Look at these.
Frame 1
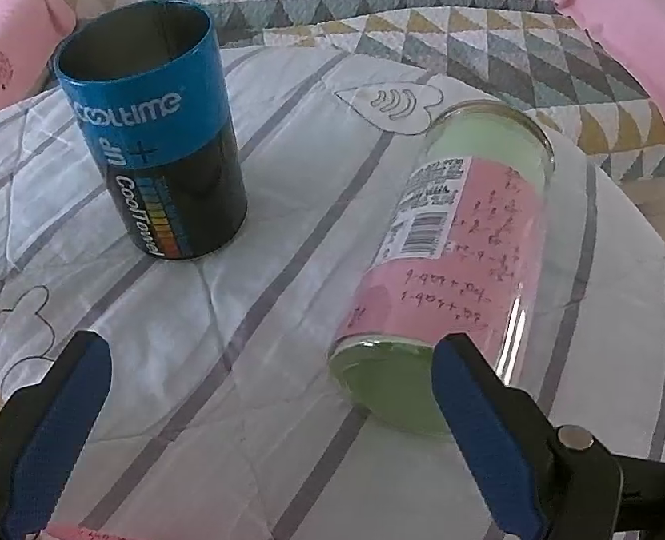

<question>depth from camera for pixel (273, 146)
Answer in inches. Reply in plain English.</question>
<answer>Roughly 11.0 inches.</answer>
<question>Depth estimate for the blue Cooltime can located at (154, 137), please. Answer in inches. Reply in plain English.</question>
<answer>6.6 inches.</answer>
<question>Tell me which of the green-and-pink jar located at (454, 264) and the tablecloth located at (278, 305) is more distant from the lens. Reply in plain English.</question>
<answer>The tablecloth.</answer>
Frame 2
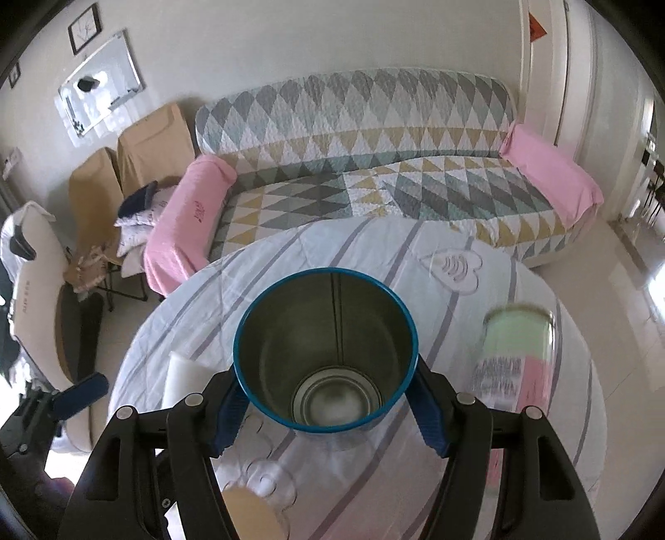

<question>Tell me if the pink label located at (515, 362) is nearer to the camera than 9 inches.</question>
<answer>yes</answer>
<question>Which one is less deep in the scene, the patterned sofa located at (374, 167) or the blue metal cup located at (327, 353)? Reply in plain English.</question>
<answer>The blue metal cup is closer to the camera.</answer>
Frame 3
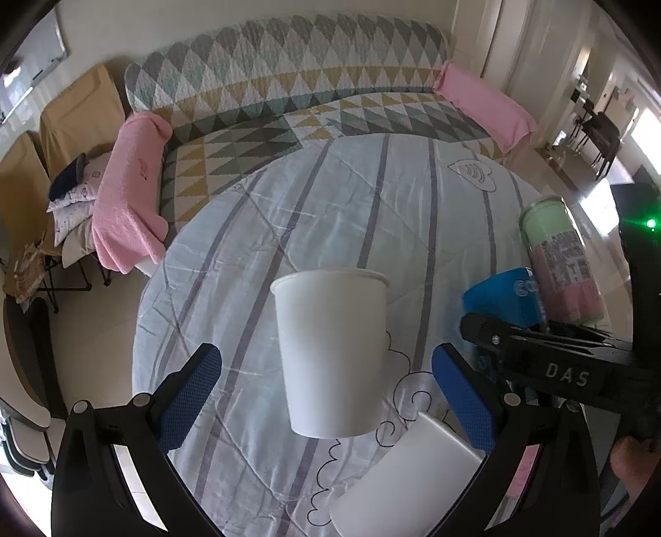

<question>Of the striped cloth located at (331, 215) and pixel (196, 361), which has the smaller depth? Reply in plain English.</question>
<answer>Pixel (196, 361) is closer to the camera.</answer>
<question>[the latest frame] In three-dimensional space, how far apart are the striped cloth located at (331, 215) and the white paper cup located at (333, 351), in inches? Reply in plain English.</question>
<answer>Best guess: 5.5 inches.</answer>
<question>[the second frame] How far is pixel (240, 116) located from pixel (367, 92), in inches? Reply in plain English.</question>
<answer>That's roughly 21.7 inches.</answer>
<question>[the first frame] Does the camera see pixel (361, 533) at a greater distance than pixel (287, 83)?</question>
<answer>no</answer>
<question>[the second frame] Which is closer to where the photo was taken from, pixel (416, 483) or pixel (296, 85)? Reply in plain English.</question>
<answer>Pixel (416, 483) is closest.</answer>
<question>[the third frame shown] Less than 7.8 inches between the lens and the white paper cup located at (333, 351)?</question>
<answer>yes</answer>
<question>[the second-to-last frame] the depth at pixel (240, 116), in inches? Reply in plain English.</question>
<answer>That's 34.6 inches.</answer>
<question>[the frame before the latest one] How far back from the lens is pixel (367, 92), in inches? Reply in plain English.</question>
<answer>Pixel (367, 92) sits about 33.6 inches away.</answer>
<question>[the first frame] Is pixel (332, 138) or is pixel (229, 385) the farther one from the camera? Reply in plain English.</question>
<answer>I think pixel (332, 138).</answer>
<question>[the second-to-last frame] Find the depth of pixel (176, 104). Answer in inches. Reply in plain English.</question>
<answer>About 33.2 inches.</answer>
